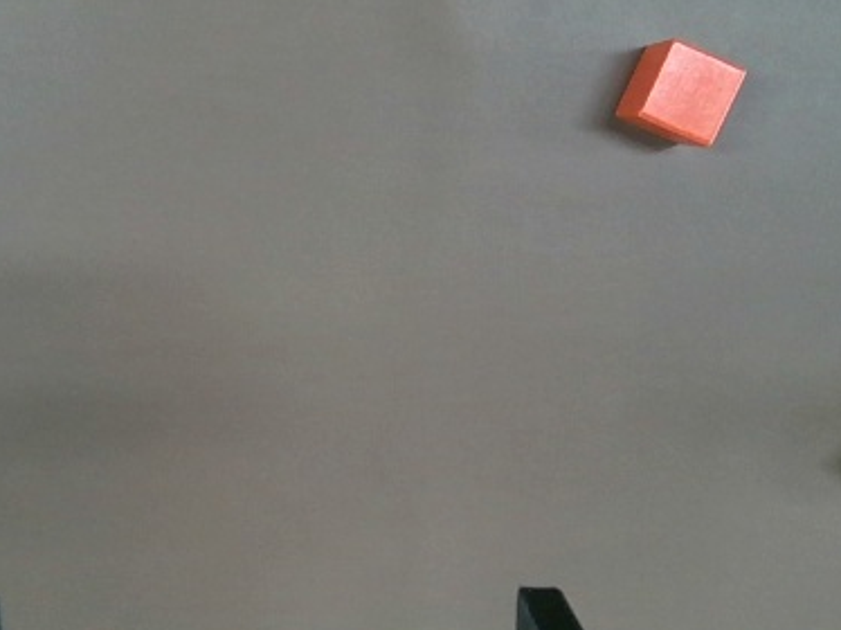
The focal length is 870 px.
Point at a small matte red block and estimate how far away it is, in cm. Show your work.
Location: (680, 93)
Endpoints: (634, 71), (726, 114)
Span in pixels = √((726 - 634)² + (114 - 71)²) = 102 px
True span ≈ 5.9 cm
Depth = focal length · true span / span in pixels = 870 · 5.9 / 102 = 50.3 cm
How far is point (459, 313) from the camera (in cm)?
58.6
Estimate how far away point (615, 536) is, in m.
0.62
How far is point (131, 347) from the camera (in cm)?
59.4
